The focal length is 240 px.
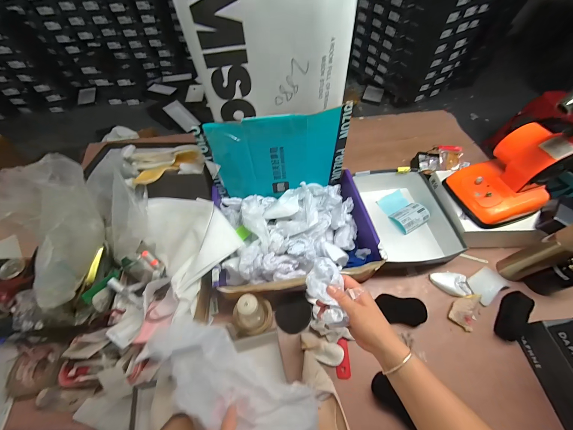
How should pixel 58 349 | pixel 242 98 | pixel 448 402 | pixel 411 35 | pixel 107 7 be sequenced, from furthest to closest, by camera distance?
pixel 107 7 → pixel 411 35 → pixel 58 349 → pixel 242 98 → pixel 448 402

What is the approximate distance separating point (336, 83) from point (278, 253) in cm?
40.1

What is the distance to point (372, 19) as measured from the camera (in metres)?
1.921

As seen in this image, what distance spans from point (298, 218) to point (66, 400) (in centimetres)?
64.1

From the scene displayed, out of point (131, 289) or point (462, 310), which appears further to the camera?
point (462, 310)

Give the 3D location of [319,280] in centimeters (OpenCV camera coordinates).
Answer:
(5.4, 10.6, 39.4)

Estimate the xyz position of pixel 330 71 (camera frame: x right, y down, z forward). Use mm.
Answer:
(85, -272, 459)

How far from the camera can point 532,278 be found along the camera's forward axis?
0.664 metres

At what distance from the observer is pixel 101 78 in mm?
2138

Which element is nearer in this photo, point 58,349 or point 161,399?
point 161,399

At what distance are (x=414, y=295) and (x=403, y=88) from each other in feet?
6.504

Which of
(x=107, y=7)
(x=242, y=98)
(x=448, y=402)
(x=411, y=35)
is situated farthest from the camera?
(x=107, y=7)

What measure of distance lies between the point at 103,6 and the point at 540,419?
3.263 m

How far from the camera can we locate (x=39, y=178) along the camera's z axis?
0.461m

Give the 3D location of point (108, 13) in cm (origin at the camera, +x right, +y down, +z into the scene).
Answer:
(-147.6, -167.2, 200.0)

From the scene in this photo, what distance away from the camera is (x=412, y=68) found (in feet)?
6.166

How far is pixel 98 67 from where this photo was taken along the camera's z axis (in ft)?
6.938

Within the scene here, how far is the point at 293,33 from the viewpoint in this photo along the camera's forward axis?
1.337 feet

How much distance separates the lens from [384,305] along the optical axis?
63.8 cm

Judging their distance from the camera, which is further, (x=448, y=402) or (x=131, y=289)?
(x=131, y=289)

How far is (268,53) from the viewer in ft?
1.395

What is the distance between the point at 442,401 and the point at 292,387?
21.8 centimetres

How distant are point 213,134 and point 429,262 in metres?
0.687
